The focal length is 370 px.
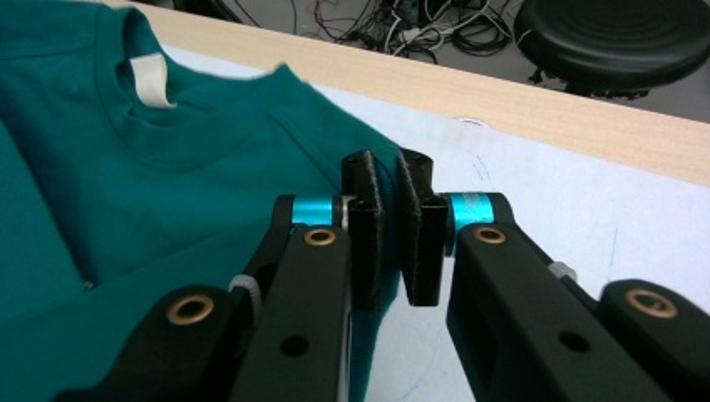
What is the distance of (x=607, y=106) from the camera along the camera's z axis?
0.944 ft

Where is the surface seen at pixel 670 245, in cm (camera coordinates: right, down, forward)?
(17.7, 2.5, 20.2)

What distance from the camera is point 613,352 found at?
1.92 inches

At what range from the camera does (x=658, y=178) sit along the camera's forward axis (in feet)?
0.742

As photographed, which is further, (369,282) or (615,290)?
(369,282)

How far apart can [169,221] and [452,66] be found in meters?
1.269

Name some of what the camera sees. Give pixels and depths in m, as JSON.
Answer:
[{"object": "shirt", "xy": [126, 186], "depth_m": 0.222}]

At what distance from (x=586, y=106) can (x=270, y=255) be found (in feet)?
1.003

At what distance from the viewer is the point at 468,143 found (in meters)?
0.259

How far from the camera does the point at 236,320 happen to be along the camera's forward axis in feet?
0.201

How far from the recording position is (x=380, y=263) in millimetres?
91

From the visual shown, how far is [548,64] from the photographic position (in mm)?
643

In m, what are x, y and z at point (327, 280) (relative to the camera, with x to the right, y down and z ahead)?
(-0.005, 0.014, 0.064)

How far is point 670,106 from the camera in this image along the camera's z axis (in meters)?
1.102

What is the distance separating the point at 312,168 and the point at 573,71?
0.592m

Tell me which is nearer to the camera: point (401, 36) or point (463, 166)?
point (463, 166)

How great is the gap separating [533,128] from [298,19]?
63.72 inches

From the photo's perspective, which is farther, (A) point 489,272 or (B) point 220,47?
(B) point 220,47
